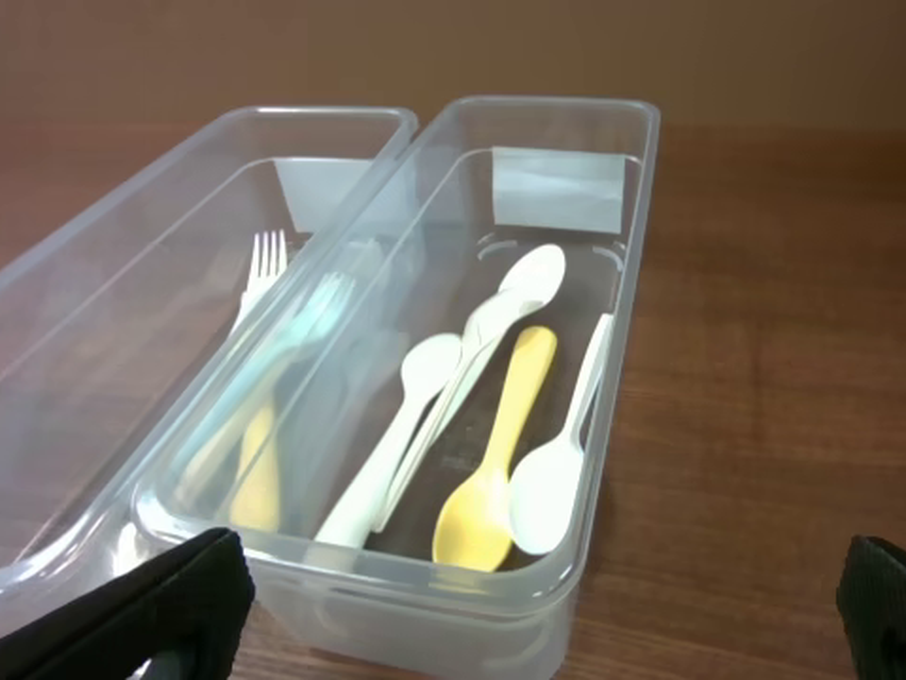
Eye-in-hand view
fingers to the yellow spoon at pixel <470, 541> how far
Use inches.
6.6 in
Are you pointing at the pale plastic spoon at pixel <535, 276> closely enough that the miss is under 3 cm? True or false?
False
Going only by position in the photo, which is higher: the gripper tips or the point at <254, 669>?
The gripper tips
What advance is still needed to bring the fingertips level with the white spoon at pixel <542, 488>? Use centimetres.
14.8 cm
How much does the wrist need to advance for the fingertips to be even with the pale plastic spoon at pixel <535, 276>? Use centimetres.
29.1 cm
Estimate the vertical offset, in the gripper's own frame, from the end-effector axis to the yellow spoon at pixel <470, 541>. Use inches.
4.4 in down
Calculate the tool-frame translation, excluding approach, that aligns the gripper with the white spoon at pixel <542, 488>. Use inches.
0.1 in to the left, 4.0 in down
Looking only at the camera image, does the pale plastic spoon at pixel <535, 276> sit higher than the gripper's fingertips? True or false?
True
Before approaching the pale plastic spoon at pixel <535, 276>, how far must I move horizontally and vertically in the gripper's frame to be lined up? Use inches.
0.3 in to the left, 2.1 in down
